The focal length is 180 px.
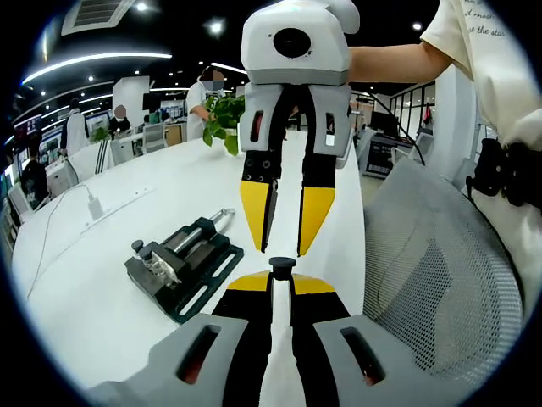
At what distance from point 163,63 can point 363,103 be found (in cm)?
637.3

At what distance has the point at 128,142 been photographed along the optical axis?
200.9cm

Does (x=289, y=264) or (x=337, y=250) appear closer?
(x=289, y=264)

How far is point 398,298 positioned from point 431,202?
146 mm

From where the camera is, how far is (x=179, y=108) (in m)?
4.746

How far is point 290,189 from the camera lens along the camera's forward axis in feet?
1.579

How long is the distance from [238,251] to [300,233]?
0.561 feet

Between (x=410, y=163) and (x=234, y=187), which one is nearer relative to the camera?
(x=410, y=163)

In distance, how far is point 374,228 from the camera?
0.306 meters

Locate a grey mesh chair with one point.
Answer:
[423,271]

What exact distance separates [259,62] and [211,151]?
2.847 feet

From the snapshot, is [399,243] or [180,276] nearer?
[180,276]

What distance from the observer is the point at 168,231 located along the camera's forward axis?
29.3cm

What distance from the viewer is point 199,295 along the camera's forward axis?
18.4 cm

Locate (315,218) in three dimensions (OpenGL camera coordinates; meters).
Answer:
(0.024, -0.013, -0.110)

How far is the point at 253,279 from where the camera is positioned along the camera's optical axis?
0.310 ft

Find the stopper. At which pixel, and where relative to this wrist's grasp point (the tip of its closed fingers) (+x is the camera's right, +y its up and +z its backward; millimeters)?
[281,265], offset (-1, 14, 4)

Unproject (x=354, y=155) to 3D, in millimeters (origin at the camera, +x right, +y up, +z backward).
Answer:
(427, 232, -917)

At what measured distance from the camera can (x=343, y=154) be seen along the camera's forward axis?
11.1cm
